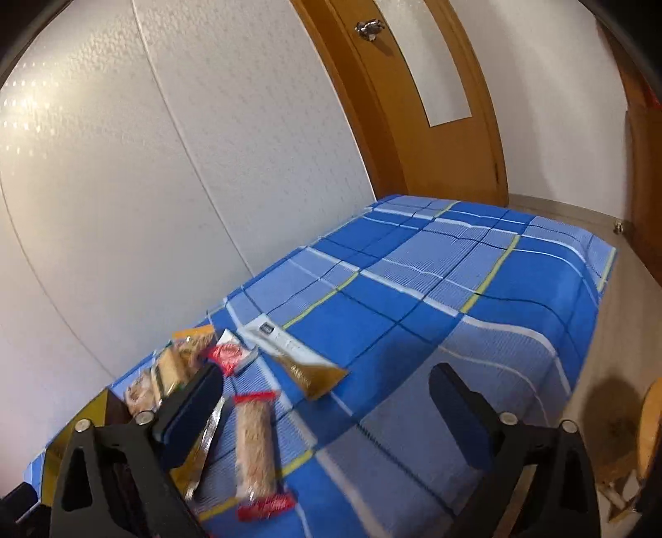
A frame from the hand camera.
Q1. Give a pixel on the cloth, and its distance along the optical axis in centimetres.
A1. 455,289, 24.6 cm

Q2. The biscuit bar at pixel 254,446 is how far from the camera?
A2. Measured from the camera, the biscuit bar at pixel 254,446 is 17.0 cm away.

